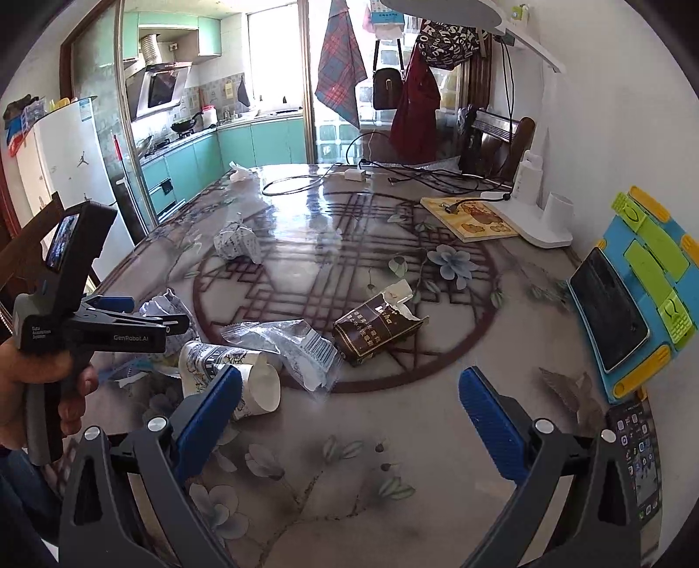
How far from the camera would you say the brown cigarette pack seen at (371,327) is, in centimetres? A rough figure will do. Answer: Roughly 24cm
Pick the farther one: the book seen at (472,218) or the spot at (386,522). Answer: The book seen at (472,218)
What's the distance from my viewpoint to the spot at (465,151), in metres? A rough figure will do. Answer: Roughly 0.88m
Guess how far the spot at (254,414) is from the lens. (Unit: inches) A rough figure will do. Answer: Roughly 7in
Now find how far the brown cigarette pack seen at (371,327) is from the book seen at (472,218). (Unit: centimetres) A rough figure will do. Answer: Roughly 33cm
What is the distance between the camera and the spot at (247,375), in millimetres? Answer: Roughly 179mm
